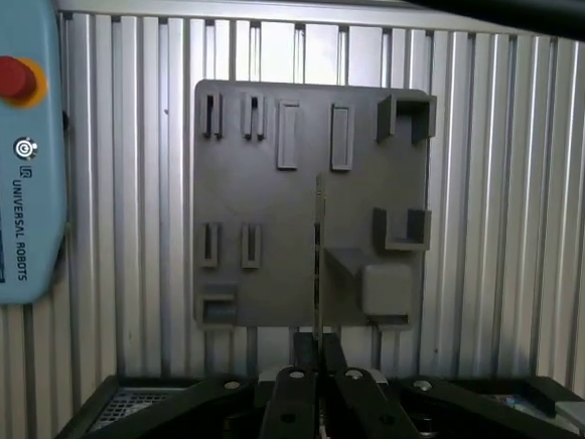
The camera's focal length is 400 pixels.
Input: Which is farther out, the teach pendant at pixel (10,149) or the surface at (327,22)? Answer in JSON.
Output: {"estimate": "surface at (327,22)"}
Input: What's the z-distance of the grey holder plate at pixel (267,280) from the camera in m? Answer in JSON.
Output: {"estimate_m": 0.359}
Input: Taking depth into account, what's the distance between the grey holder plate at pixel (267,280) and the teach pendant at pixel (10,149) in m? Answer in JSON.
Output: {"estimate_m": 0.230}
Input: Checking: how far is the surface at (234,30) from my camera right now in m? Answer in JSON.
Output: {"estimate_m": 0.349}
